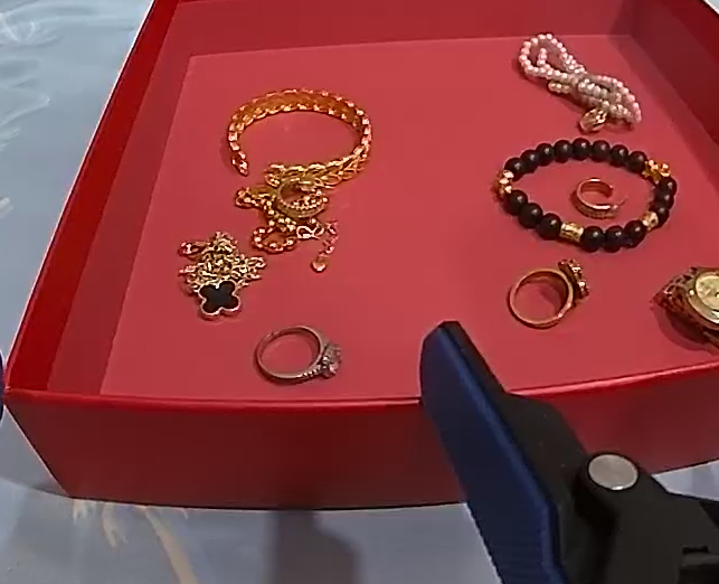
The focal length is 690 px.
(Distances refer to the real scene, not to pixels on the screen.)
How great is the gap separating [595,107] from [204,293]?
18.1 cm

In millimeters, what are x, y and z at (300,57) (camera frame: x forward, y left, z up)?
(317, 27, 112)

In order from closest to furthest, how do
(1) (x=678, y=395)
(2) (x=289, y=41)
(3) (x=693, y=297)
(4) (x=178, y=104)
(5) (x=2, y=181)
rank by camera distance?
(1) (x=678, y=395) < (3) (x=693, y=297) < (5) (x=2, y=181) < (4) (x=178, y=104) < (2) (x=289, y=41)

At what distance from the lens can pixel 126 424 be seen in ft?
0.441

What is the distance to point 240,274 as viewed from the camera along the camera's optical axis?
0.219 metres

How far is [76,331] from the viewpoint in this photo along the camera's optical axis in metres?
0.171

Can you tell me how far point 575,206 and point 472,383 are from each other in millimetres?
159

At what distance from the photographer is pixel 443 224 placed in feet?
0.783

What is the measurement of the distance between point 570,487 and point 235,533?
10.1cm

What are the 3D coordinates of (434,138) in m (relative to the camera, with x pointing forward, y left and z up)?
(0.272, -0.031, 0.061)

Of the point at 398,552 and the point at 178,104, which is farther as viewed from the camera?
the point at 178,104

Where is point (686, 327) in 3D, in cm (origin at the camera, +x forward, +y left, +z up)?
(20.3, -10.5, -1.5)

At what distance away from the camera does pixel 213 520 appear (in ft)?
0.533

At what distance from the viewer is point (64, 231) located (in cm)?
16.3

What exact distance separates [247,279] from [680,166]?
0.177 m

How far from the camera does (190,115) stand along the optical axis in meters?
0.285

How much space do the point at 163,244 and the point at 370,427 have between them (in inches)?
4.92

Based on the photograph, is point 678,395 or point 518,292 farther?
point 518,292

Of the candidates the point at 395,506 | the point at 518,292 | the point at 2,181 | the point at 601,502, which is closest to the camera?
the point at 601,502

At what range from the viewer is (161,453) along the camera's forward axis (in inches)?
5.63

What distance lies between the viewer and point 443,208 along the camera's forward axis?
0.799ft

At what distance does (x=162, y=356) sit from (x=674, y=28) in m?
0.262

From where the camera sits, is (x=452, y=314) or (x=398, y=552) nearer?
(x=398, y=552)
